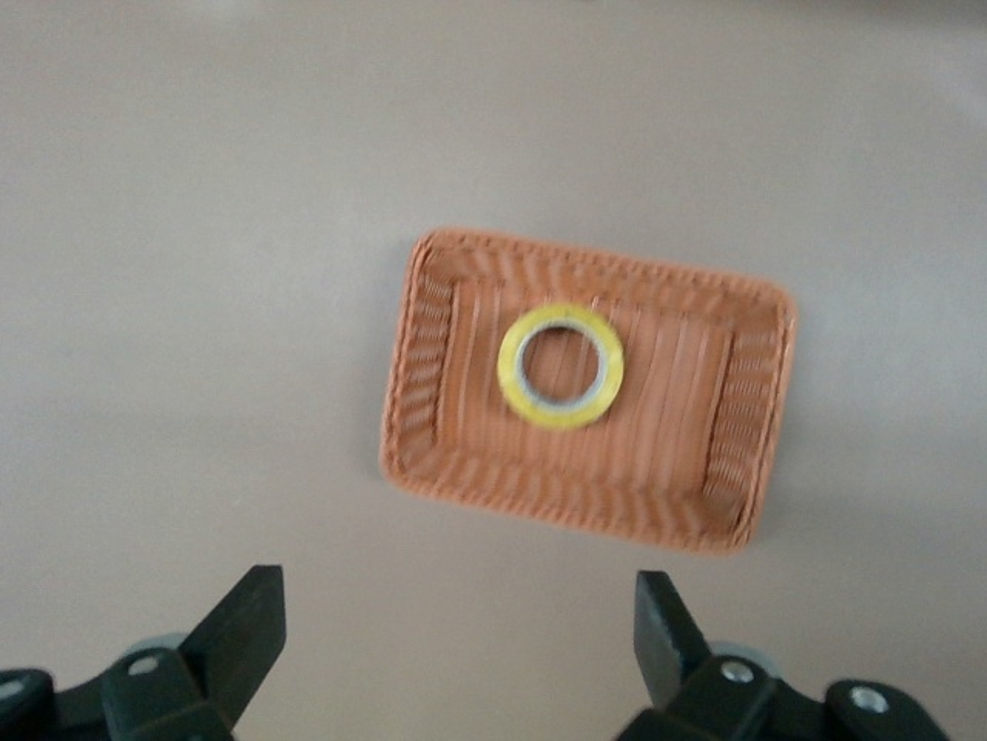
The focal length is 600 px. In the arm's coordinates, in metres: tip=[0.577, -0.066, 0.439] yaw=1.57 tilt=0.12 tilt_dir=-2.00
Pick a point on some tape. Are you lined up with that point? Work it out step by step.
Tape: at (546, 412)
Going straight down, the gripper lands at: (535, 420)
Error right in the image ≈ 0.013 m
Error up in the image ≈ 0.013 m
Image right, in the arm's axes = (cos(yaw), sin(yaw)) = (cos(1.57), sin(1.57)) = (0.001, 1.000)
Image up, in the arm's axes = (-sin(yaw), cos(yaw)) = (-1.000, 0.001)
Move = error right × image right + error up × image up = 0.013 × (0.001, 1.000) + 0.013 × (-1.000, 0.001) = (-0.013, 0.013) m
New position = tip + move = (0.577, -0.066) + (-0.013, 0.013) = (0.564, -0.053) m
Length of the move = √((-0.013)² + 0.013²) = 0.018 m
Lined up (within 0.02 m)? 0.018 < 0.02, so yes
